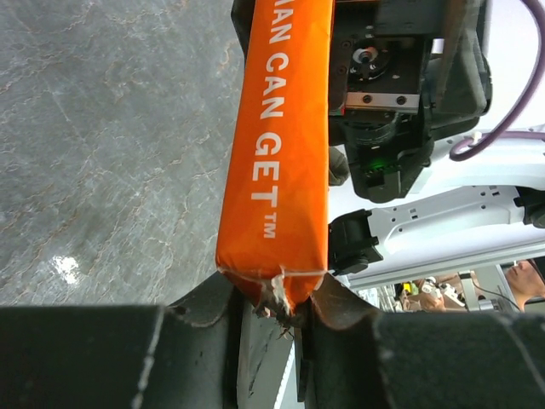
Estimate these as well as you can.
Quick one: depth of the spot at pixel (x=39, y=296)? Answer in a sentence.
The spot at pixel (x=39, y=296) has a depth from the camera of 19.6 centimeters.
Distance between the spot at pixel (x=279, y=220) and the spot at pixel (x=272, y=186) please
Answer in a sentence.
distance from the spot at pixel (x=279, y=220) to the spot at pixel (x=272, y=186) is roughly 0.8 centimeters
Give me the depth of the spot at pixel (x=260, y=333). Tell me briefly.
The depth at the spot at pixel (x=260, y=333) is 41.0 centimeters.
